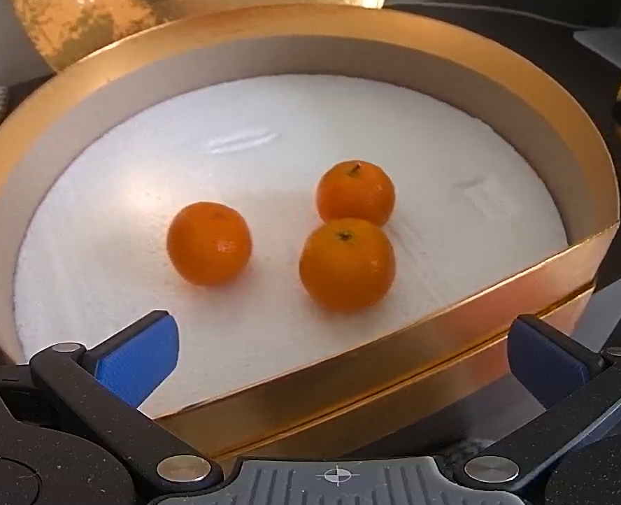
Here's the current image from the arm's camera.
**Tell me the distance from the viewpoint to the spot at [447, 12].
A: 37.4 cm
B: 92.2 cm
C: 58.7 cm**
C: 58.7 cm

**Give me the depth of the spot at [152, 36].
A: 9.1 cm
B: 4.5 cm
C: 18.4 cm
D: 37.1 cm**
D: 37.1 cm

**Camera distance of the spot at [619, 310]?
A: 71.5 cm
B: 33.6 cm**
B: 33.6 cm

